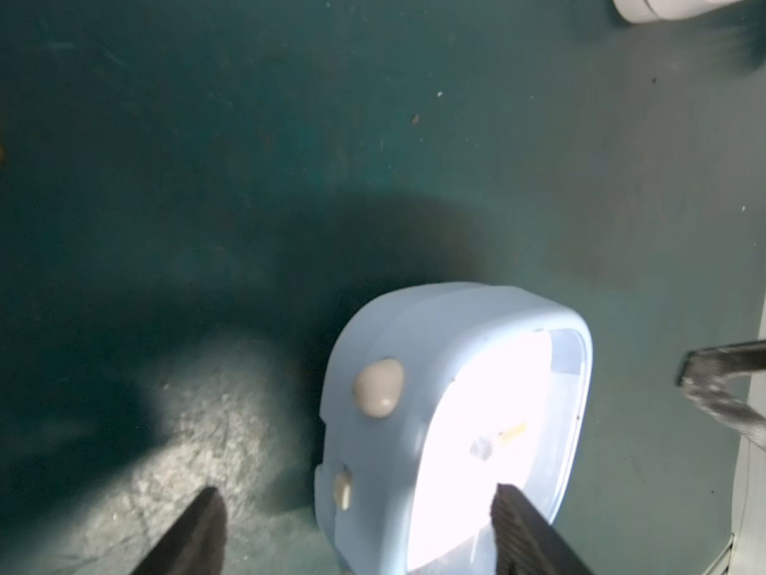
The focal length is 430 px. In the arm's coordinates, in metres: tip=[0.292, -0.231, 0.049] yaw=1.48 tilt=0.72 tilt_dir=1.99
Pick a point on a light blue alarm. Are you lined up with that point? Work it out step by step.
Light blue alarm: at (459, 368)
Spot straight below the gripper: (281, 444)
Gap right in the image ≈ 0.023 m
Gap up in the image ≈ 0.030 m
Image right, in the arm's axes = (cos(yaw), sin(yaw)) = (cos(1.48), sin(1.48)) = (0.091, 0.996)
Image up, in the arm's axes = (-sin(yaw), cos(yaw)) = (-0.996, 0.091)
Move = gap right × image right + gap up × image up = 0.023 × (0.091, 0.996) + 0.030 × (-0.996, 0.091) = (-0.028, 0.026) m
Goal = tip + move = (0.292, -0.231) + (-0.028, 0.026) = (0.264, -0.205) m
Length of the move = √((-0.028)² + 0.026²) = 0.038 m
Lined up (within 0.02 m)? 0.038 ≥ 0.02, so no
